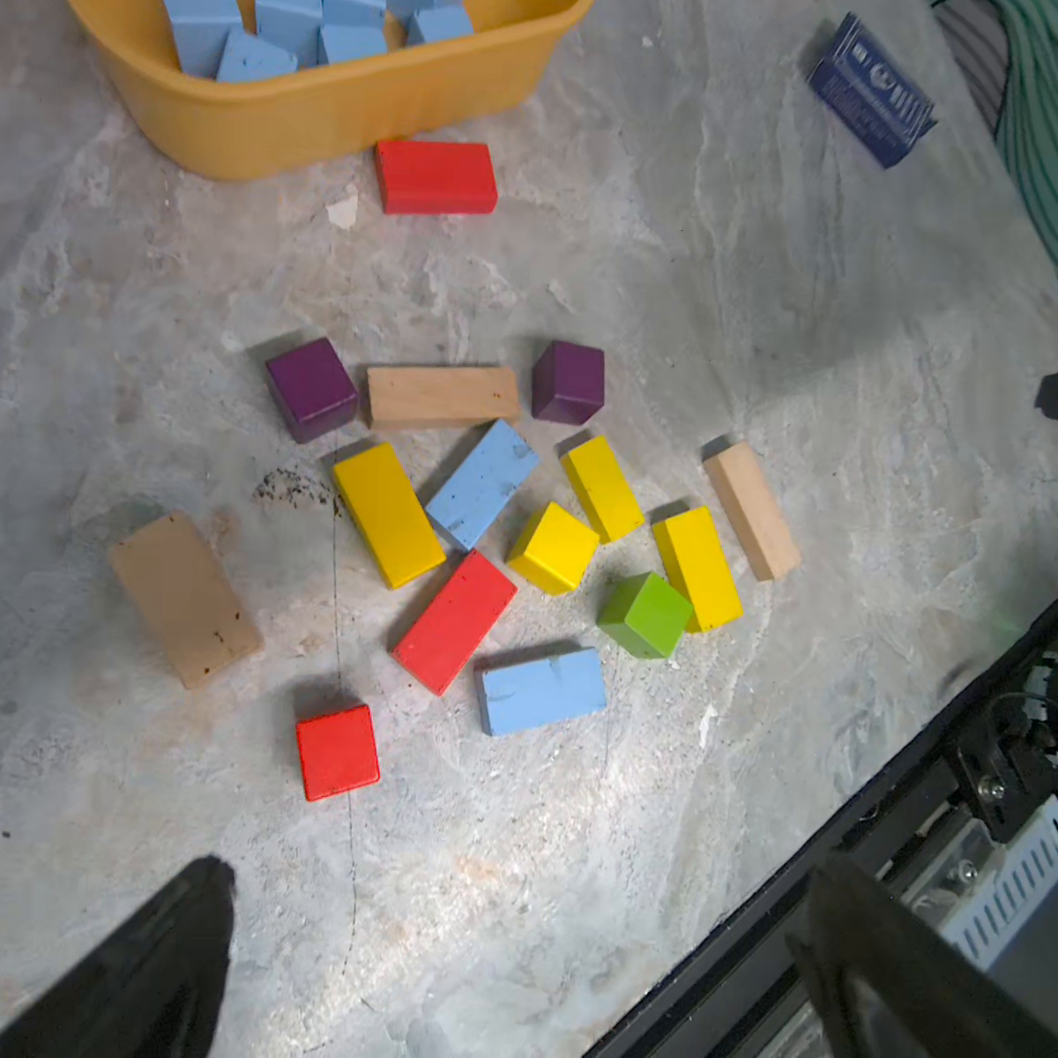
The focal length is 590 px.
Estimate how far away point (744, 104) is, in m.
0.41
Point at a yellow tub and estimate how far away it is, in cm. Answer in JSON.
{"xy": [233, 130], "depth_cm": 24.8}
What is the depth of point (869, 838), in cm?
34.6
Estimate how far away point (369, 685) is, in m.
0.27
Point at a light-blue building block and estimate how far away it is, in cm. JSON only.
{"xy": [197, 56], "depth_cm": 27.3}
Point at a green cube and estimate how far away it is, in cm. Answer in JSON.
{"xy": [644, 614], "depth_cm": 29.0}
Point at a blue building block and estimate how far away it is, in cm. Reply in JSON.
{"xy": [556, 689], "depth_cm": 28.6}
